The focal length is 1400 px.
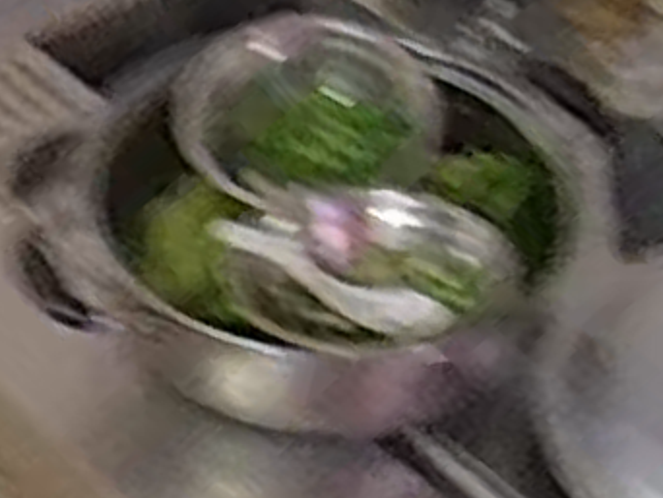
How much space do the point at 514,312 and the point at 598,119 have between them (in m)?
0.166

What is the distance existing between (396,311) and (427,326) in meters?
0.024

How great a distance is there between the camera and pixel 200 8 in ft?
3.820

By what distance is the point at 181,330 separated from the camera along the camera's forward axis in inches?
31.00

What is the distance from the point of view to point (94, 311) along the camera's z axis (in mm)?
791

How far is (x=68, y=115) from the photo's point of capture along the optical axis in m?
1.116

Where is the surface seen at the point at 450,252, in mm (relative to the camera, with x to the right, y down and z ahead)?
(76, 2, 896)

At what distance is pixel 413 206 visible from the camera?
0.888m

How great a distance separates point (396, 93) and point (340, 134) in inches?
1.97

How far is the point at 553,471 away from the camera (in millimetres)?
847

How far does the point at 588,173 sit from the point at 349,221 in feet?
0.792

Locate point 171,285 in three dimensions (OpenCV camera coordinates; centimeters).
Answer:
(-9.5, 2.2, 82.4)

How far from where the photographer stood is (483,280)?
0.895 meters

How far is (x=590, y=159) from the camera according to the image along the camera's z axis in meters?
1.041

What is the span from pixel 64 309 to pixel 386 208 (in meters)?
0.219

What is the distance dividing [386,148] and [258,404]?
0.765 feet

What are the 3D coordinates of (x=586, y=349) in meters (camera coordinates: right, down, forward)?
(0.162, 0.064, 0.886)

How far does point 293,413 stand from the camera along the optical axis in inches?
32.85
